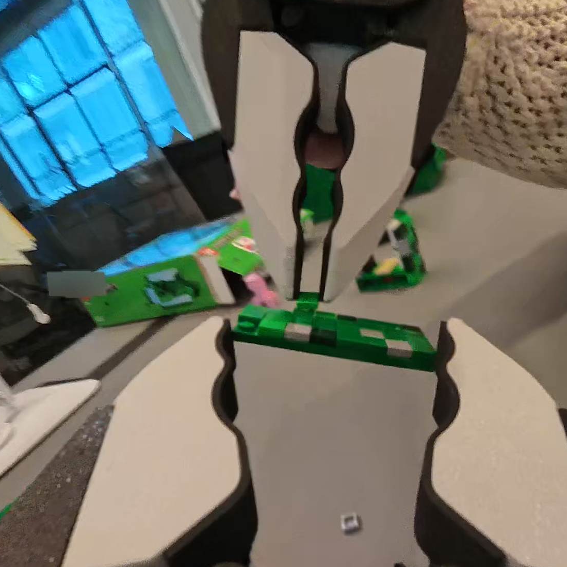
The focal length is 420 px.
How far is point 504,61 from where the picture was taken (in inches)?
9.48

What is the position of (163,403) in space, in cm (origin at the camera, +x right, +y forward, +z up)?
(-2.5, 9.1, -2.7)

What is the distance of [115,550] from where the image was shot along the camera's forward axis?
2.37 inches

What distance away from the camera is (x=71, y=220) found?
4535 millimetres

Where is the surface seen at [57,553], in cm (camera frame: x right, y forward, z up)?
(-3.3, 6.1, -4.1)

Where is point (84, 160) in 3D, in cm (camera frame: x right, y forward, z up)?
(-217.0, 527.1, 129.1)

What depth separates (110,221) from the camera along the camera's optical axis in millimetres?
4455

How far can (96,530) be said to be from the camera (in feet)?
0.209

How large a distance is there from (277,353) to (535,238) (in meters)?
0.272

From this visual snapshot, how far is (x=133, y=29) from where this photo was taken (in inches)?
182.35

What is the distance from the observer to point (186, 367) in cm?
10.3

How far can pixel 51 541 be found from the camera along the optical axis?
0.063 metres

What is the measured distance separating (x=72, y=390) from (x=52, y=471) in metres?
0.461

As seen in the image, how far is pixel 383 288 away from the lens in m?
0.417
